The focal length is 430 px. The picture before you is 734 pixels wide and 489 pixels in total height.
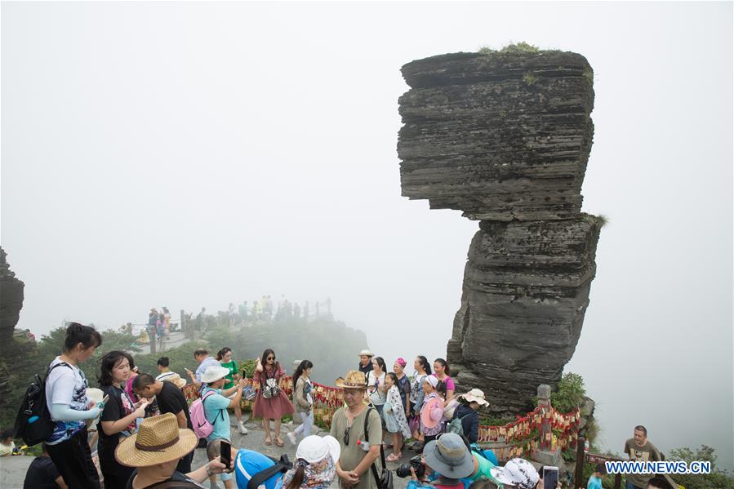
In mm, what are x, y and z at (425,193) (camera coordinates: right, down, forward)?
(1607, -1406, 11852)

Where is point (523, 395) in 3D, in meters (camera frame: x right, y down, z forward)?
(4.13, 3.98, 11.42)

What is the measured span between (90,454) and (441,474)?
391 centimetres

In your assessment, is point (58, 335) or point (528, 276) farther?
point (58, 335)

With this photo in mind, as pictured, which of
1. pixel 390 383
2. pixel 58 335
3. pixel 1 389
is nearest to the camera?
pixel 390 383

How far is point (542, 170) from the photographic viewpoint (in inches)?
427

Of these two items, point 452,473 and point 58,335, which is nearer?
point 452,473

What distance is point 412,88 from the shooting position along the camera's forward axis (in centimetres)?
1177

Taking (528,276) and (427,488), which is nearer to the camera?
(427,488)

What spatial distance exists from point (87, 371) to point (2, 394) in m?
4.83

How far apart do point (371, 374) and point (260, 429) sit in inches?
130

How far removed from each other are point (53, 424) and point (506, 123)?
416 inches

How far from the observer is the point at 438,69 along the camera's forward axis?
11.3 meters

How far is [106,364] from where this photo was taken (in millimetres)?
4797

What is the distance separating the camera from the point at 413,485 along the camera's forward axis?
173 inches

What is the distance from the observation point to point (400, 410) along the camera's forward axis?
803 centimetres

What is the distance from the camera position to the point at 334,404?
10.2 m

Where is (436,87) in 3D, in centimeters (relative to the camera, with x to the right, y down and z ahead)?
(183, -414, 1144)

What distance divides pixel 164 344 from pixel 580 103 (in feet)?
84.5

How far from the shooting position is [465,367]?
1237 cm

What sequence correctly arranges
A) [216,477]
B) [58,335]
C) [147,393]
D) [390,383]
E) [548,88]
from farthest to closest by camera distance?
[58,335], [548,88], [390,383], [216,477], [147,393]

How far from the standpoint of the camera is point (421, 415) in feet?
24.1

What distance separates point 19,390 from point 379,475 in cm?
1859
